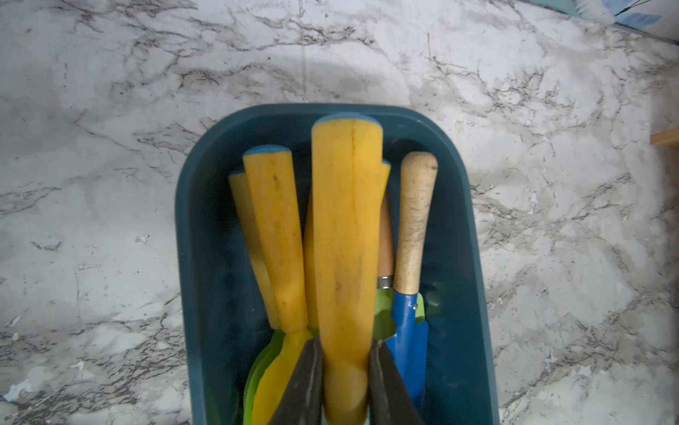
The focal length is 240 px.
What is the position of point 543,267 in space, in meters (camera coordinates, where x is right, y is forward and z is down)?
(0.219, 0.252, 0.056)

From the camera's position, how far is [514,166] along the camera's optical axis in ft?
0.821

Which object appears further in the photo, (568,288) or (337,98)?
(568,288)

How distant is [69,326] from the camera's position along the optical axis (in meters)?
0.144

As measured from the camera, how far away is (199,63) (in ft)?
0.572

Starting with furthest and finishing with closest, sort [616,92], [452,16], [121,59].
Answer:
[616,92] > [452,16] > [121,59]

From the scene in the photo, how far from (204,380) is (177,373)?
0.077 meters

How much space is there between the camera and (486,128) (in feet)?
0.797

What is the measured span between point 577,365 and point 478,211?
0.205 meters

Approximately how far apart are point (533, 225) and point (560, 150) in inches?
3.70

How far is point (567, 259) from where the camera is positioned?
26.3 centimetres

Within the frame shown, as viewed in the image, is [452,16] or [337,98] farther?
[452,16]

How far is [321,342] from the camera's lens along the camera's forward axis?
7.2cm

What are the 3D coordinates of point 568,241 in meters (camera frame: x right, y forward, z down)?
(0.260, 0.266, 0.031)

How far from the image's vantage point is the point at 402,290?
16.6 cm

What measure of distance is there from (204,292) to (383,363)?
9.1cm

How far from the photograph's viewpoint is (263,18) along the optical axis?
190mm

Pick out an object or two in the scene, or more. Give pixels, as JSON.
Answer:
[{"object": "shovel", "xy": [345, 239]}]
